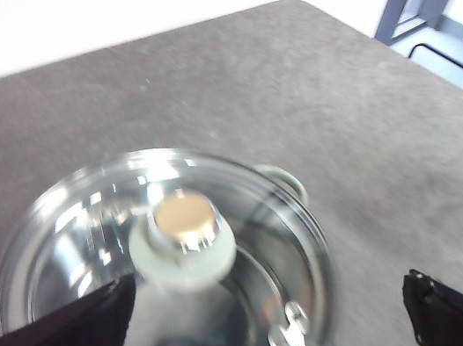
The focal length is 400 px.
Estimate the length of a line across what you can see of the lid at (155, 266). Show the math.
Real span ≈ 25.0 cm
Endpoints: (28, 210), (326, 342)
Apparent span = √((326 − 28)² + (342 − 210)²) = 326 px
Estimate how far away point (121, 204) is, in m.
0.352
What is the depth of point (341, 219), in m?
0.550
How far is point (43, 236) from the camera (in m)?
0.306
